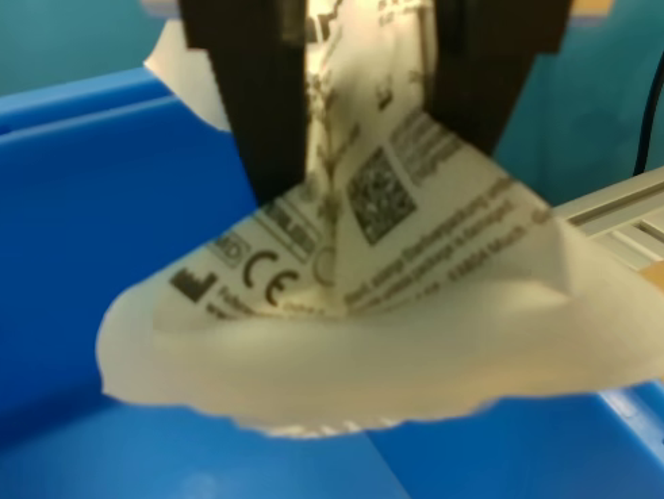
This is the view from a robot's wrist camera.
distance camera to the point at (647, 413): 17.7 centimeters
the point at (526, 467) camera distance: 21.8 centimeters
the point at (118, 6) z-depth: 39.1 centimeters
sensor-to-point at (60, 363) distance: 29.3 centimeters
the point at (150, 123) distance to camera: 24.6 centimeters
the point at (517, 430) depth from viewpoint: 21.7 centimeters
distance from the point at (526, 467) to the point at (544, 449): 1.3 centimeters
